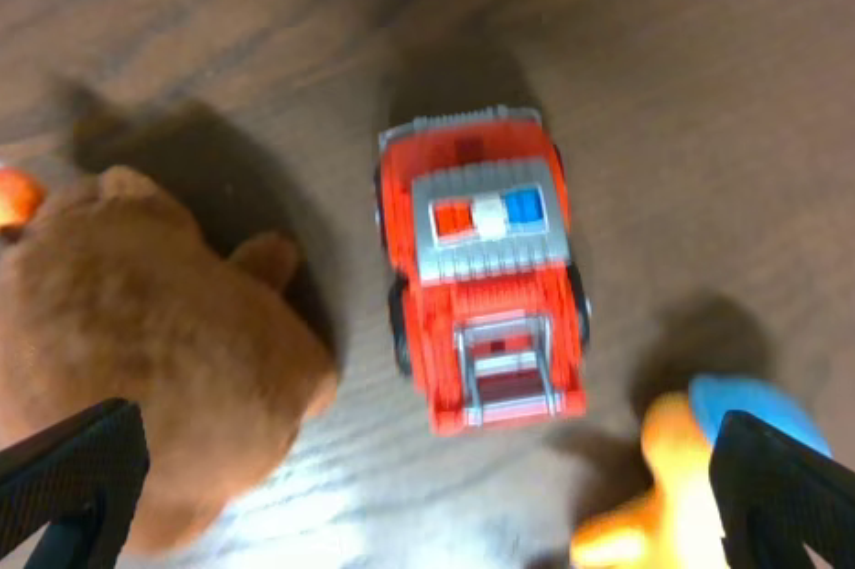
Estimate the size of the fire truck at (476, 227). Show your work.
Actual size ~ 9.5 cm
Edges: (460, 113), (504, 423)
Size in the image = sqrt((504 - 460)**2 + (423 - 113)**2) = 313 px
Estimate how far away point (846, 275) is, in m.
0.221
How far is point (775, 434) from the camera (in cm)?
8.0
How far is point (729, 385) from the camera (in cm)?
20.0
